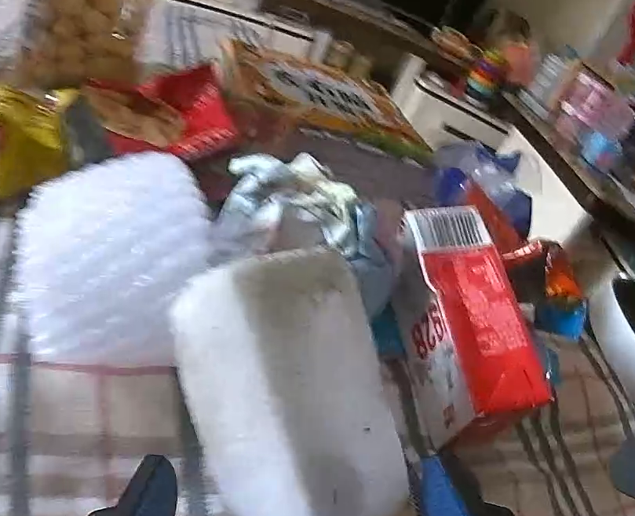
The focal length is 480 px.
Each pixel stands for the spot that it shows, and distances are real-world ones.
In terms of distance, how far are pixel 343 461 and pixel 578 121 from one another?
1366 mm

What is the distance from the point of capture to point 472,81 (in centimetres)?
165.9

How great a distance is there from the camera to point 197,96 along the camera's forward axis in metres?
0.224

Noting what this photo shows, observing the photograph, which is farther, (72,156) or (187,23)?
(187,23)

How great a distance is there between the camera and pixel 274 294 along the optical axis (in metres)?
0.112

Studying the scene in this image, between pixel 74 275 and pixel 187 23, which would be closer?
pixel 74 275

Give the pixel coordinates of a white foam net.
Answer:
[114, 255]

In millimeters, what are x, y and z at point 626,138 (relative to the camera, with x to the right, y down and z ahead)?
(1024, -442, 1350)

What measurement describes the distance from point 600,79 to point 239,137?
1374 mm

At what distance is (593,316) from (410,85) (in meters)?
1.560

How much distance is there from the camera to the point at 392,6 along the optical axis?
5.388 ft

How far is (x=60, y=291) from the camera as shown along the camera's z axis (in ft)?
0.402

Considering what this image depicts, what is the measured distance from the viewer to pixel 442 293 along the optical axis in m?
0.172

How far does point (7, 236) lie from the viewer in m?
0.169

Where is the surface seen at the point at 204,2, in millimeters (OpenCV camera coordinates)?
(-380, -914, 1504)

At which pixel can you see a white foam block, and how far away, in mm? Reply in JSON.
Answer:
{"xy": [294, 411], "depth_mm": 105}

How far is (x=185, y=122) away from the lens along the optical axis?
21.4cm

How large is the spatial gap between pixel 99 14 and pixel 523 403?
0.317 metres

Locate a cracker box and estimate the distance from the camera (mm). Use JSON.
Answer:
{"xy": [326, 99], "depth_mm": 358}

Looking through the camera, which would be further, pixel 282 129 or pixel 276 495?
pixel 282 129
